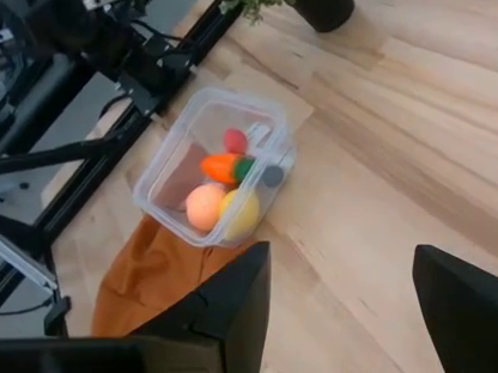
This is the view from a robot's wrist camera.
From the hand's current position, the yellow lemon near [244, 212] is to the left.
The separation between the fingertips and the peach-orange ball near [205, 207] measures 0.345 m.
Laterally, the orange carrot near [222, 169] lies away from the gripper tips by 0.102 m left.
The yellow lemon near [244, 212] lies ahead of the gripper tips, along the gripper axis, by 0.276 m.
